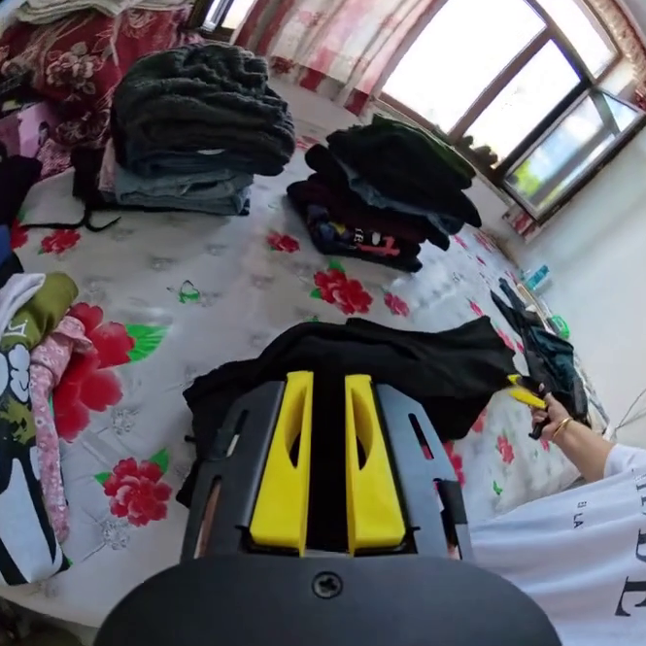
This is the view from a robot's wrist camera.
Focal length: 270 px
Compared with the spot at (459,574), the spot at (190,349) is farther from the lens by 16.3 inches.
The estimated depth of the spot at (181,330) from the camera is 18.2 inches.
The straight-line distance between the spot at (459,574) and the spot at (190,349) is 19.2 inches.
The depth at the spot at (166,437) is 13.5 inches.
Depth comparison of the spot at (94,343) and the spot at (490,192): the farther is the spot at (490,192).
